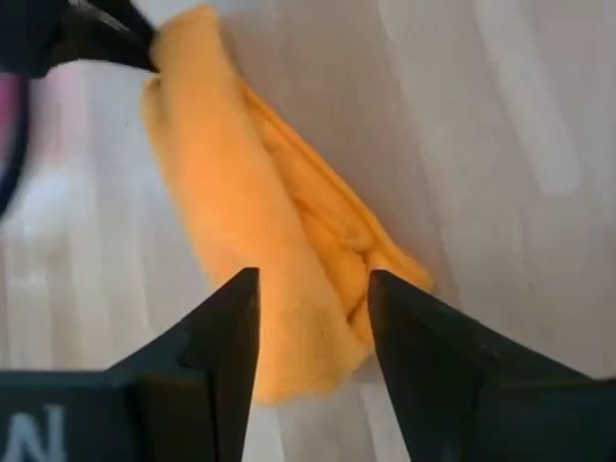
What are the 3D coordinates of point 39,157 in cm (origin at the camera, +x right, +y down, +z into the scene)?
(-25.8, -7.1, 37.5)

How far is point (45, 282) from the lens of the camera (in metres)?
0.347

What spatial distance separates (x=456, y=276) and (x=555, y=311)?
3.2 centimetres

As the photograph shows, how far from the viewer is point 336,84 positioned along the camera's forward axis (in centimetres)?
19.2

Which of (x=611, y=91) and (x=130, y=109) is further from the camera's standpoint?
(x=130, y=109)

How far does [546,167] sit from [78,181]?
0.322 m

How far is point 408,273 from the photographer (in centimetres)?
15.9

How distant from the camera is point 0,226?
1.383 feet

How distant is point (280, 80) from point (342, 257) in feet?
0.329

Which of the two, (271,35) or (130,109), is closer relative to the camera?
(271,35)

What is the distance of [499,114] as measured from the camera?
15.2 centimetres

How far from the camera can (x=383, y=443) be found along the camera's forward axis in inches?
6.57

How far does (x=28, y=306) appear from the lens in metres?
0.365

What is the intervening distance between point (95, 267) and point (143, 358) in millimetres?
275

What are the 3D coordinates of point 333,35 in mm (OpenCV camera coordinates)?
(11, -91, 195)

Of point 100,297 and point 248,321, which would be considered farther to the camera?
point 100,297

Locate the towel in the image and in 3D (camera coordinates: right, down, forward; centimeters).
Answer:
[262, 244], at (-2.0, 0.6, 17.5)

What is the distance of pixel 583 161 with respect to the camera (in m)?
0.138
